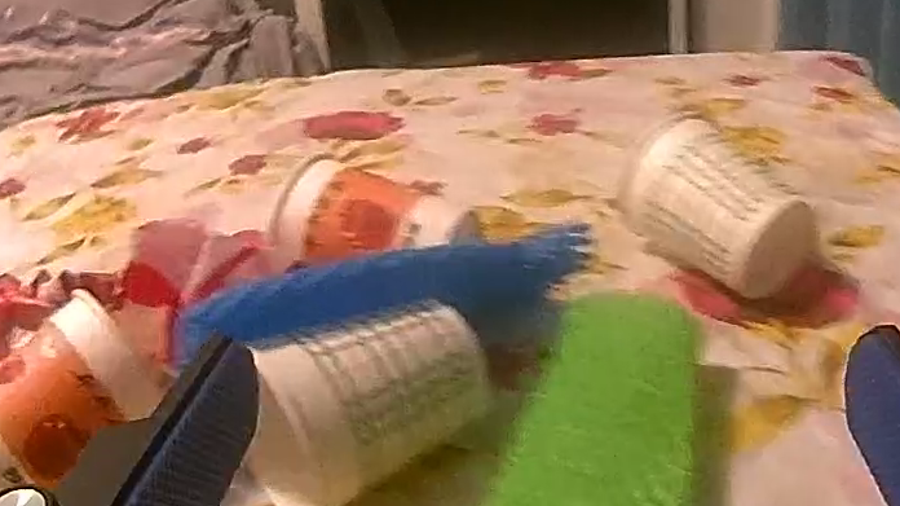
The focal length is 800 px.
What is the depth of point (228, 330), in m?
0.240
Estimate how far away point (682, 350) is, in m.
0.285
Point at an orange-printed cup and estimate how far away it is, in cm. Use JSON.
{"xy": [74, 382], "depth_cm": 23.4}
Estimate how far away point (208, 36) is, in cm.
140.1
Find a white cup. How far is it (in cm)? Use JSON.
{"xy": [692, 201], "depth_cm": 35.7}
